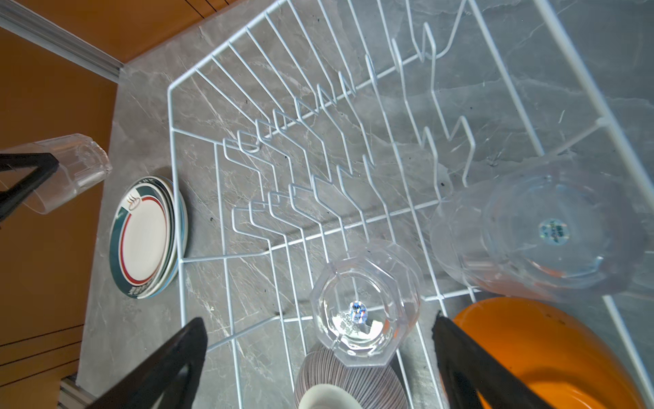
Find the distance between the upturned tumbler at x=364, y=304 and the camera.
14.8 cm
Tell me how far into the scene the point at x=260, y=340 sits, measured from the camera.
31.3 cm
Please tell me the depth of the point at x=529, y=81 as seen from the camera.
22.1 cm
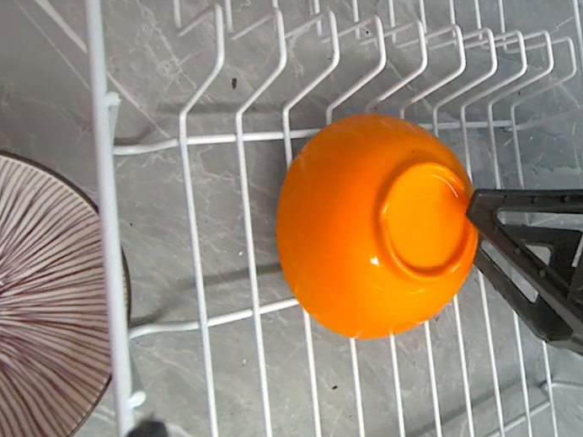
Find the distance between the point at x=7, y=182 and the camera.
28.4 cm
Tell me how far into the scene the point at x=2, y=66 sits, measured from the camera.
28.9 cm
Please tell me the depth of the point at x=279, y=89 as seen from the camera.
34.0 cm
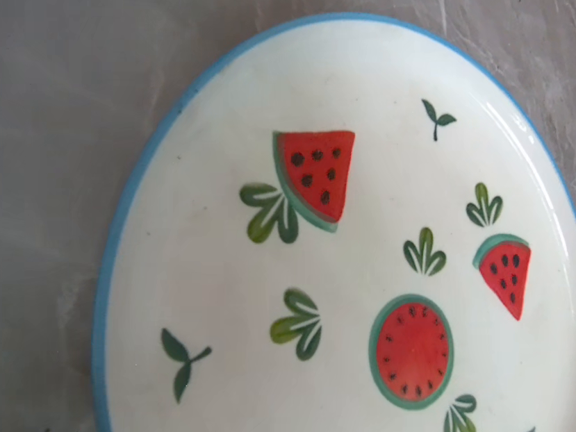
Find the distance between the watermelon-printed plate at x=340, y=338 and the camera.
15.4 cm
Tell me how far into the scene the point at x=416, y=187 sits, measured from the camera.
17.9 cm
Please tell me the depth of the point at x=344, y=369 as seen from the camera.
15.3 cm
